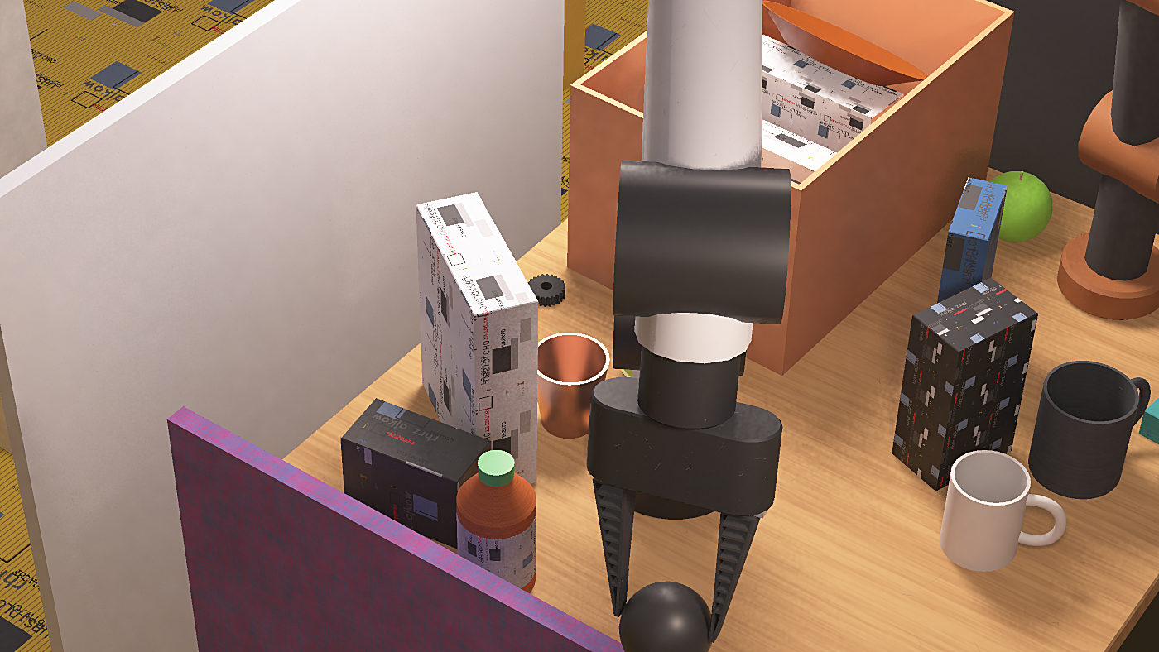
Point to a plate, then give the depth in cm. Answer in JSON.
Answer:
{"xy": [838, 55], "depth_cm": 217.0}

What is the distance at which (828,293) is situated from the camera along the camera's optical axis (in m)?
2.15

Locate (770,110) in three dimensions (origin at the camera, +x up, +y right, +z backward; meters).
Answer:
(0.216, 0.191, -2.254)

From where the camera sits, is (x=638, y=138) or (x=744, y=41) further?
(x=638, y=138)

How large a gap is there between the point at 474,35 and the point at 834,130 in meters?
0.50

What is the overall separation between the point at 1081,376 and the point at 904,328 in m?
0.22

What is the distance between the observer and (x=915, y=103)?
2124mm

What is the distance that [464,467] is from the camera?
1.92 metres

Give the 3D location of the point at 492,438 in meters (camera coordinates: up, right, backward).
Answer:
(-0.099, -0.076, -1.969)

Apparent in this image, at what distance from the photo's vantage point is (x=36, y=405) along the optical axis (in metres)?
2.13

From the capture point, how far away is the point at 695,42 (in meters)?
1.52

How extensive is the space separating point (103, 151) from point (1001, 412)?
0.85m

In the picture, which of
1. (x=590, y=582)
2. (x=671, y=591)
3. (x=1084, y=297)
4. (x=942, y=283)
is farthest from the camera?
(x=1084, y=297)

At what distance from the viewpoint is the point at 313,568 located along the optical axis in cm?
187.3

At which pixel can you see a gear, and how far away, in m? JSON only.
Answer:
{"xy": [548, 290], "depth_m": 2.214}

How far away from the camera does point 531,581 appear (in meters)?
1.92

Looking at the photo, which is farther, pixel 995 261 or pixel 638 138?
pixel 995 261

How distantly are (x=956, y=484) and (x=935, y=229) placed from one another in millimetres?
456

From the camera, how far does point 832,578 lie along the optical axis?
6.368ft
